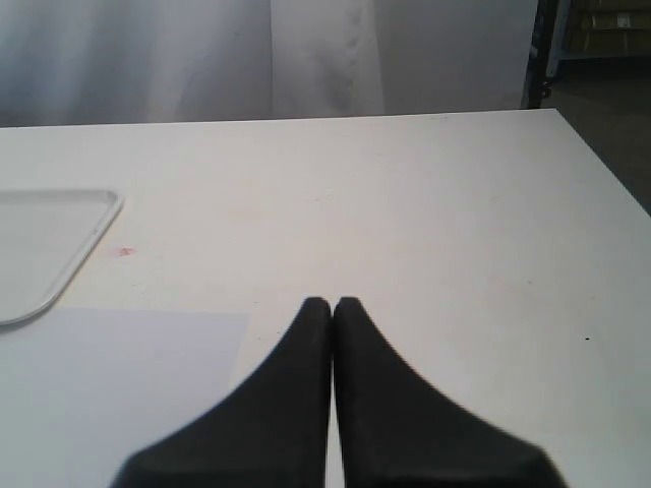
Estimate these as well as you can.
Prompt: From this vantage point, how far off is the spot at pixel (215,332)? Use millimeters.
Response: That's 358 mm.

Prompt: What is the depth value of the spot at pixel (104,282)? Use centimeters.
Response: Around 40.9 cm.

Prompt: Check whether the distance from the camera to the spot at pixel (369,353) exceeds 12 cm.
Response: No.

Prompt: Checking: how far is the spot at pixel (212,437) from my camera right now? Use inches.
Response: I'd estimate 2.4 in.

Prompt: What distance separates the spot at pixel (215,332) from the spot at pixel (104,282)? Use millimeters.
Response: Close to 117 mm.

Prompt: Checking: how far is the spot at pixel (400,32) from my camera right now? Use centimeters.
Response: That's 78.4 cm.

